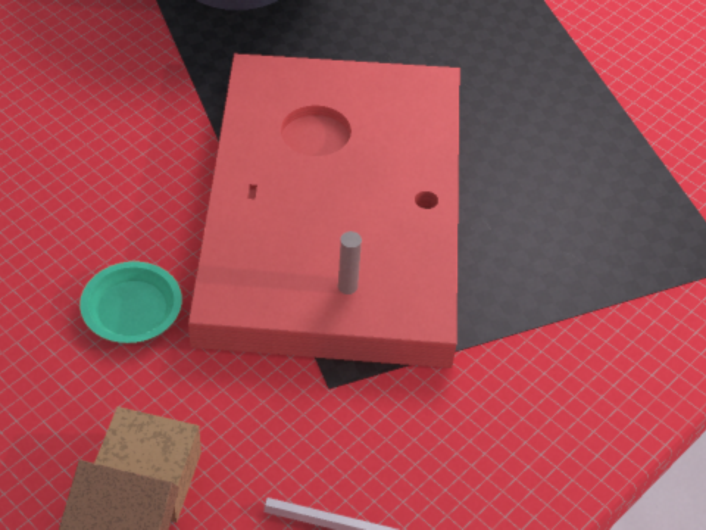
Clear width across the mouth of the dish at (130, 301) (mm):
49
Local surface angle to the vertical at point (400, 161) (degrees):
90
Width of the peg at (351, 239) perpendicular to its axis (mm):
11
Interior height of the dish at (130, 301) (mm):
7
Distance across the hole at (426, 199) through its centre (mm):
14
